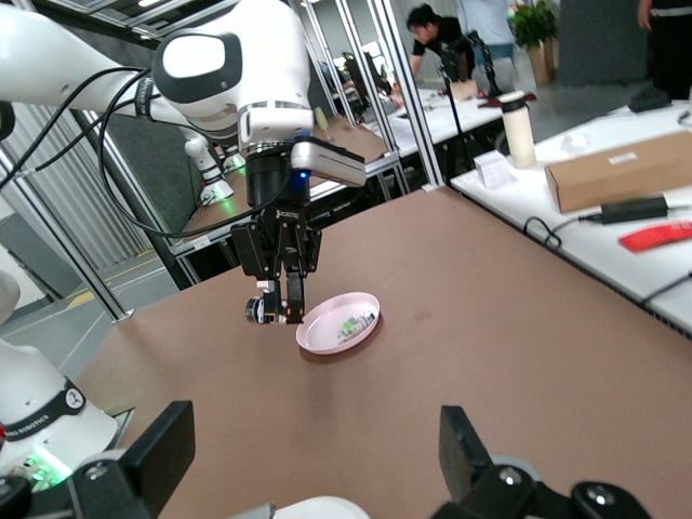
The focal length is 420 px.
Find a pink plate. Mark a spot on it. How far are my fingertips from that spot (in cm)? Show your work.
Where the fingertips would meet: pixel (321, 413), depth ≈ 16.4 cm
Pink plate: pixel (338, 325), depth ≈ 85.8 cm
Ahead = object depth - fingertip depth = 85.8 - 16.4 = 69.4 cm
Right of the fingertips ≈ -0.9 cm
Down from the fingertips ≈ 7.3 cm
Total distance = sqrt(ahead^2 + right^2 + down^2) = sqrt(69.4^2 + (-0.9)^2 + 7.3^2) = 69.8 cm
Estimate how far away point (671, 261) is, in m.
0.68
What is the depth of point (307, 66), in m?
0.49
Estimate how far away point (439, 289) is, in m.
0.85
